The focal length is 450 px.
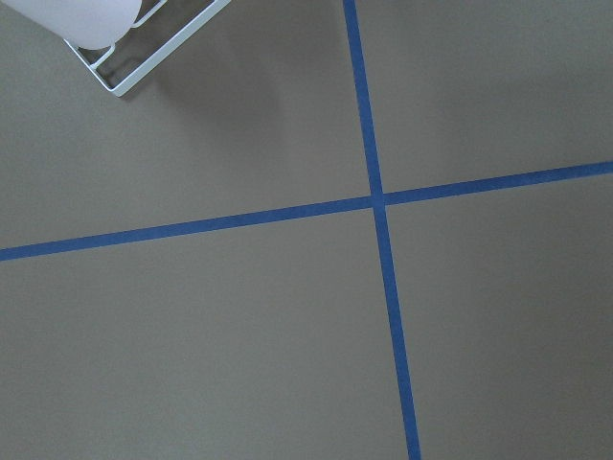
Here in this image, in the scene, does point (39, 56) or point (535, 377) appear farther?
point (39, 56)

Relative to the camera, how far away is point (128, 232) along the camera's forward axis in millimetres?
378

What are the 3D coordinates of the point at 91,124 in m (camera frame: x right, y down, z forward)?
(-0.185, -0.093, 0.381)

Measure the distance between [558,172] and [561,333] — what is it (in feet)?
0.427

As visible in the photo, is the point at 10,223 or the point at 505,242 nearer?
the point at 505,242

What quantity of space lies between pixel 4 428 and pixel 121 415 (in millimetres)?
106

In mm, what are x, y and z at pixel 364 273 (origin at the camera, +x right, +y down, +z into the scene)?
(47, 34, 366)

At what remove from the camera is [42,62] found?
0.385 m

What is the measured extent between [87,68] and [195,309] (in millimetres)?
226

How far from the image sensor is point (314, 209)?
36.9 cm

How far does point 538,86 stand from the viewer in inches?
14.16

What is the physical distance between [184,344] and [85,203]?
0.147 metres

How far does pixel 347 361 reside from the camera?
0.367m

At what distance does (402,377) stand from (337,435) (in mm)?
72

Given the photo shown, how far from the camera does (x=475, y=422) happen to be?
0.360 meters

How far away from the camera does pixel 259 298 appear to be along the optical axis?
37.1cm

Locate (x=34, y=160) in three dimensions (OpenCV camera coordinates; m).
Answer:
(-0.236, -0.062, 0.384)

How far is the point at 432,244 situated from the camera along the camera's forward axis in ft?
1.192

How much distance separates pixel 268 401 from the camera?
0.370 m

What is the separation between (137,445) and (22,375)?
117mm
